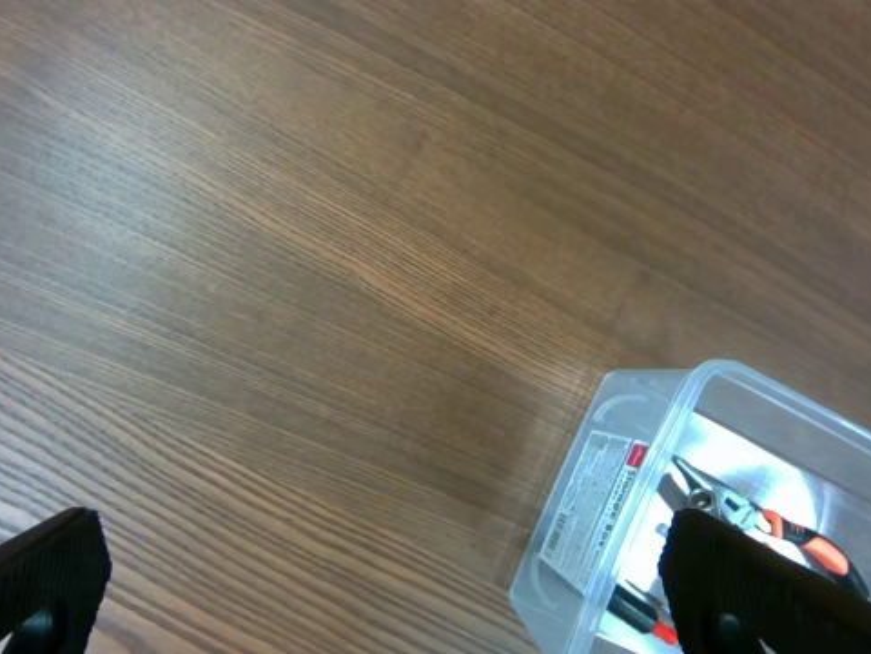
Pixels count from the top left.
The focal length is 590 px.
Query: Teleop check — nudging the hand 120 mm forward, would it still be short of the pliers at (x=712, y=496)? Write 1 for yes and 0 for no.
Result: 1
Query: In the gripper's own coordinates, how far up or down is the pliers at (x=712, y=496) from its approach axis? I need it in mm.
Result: The gripper should go 196 mm down.
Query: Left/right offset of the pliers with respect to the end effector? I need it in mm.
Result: Just about 213 mm right.
